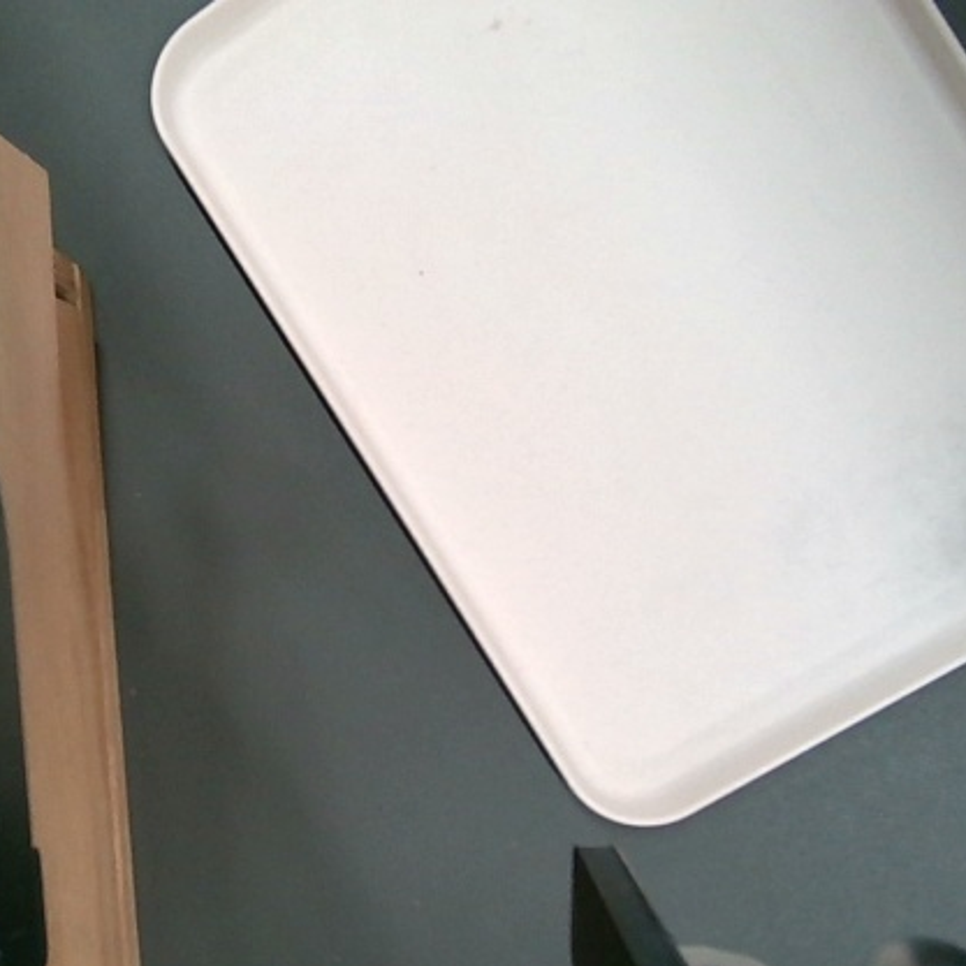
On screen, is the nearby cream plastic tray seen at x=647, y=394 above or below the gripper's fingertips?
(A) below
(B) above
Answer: B
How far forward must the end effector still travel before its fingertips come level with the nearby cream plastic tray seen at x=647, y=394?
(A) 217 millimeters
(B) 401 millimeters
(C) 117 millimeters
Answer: A
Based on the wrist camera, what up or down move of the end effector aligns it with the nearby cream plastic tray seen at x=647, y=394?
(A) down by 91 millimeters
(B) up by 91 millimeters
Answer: B
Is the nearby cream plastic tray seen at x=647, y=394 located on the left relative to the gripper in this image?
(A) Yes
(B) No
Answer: B
